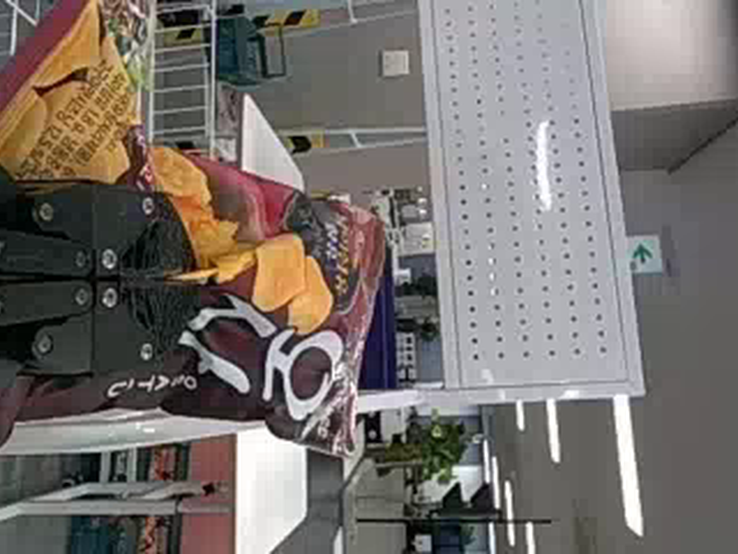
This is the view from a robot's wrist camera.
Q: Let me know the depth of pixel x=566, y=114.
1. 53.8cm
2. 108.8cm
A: 1
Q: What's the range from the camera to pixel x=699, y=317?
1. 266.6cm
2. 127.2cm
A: 1
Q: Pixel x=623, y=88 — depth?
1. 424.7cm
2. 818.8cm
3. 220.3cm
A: 3
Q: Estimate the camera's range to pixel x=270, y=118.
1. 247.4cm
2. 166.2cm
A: 1
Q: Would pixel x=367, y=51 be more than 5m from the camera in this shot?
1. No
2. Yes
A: 1
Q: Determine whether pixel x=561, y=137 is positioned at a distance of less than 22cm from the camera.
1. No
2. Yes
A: 1
